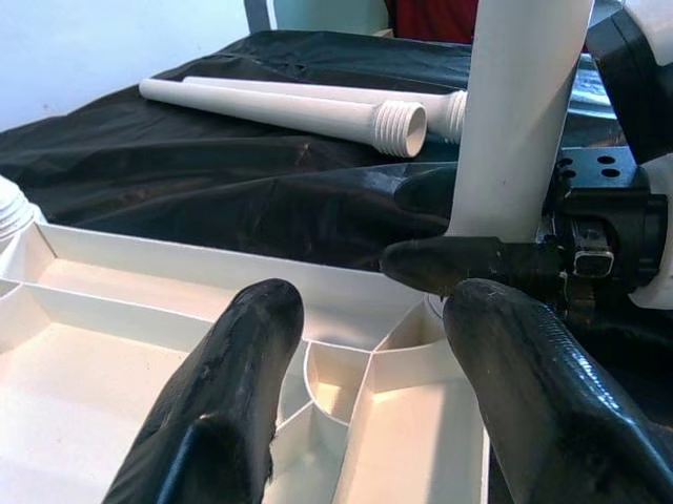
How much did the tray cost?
Can't tell from the photo.
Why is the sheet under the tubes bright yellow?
The sheet under the tubes is actually black, not yellow.
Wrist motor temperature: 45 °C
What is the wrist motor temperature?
The wrist motor temperature is 45 °C.
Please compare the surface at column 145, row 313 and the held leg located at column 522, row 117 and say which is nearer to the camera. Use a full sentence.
Of the held leg located at column 522, row 117 and the surface at column 145, row 313, the one nearer the lens is the held leg located at column 522, row 117.
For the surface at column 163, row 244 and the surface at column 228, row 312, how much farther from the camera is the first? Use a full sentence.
The depth offset of the surface at column 163, row 244 relative to the surface at column 228, row 312 is 17.3 cm.
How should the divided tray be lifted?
Hold it level by its outer walls.
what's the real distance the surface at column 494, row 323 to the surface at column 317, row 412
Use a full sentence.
In the real scene, the surface at column 494, row 323 and the surface at column 317, row 412 are separated by 12.2 cm, point to point.
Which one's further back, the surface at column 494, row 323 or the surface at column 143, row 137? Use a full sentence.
Between the surface at column 494, row 323 and the surface at column 143, row 137, the more distant from the lens is the surface at column 143, row 137.
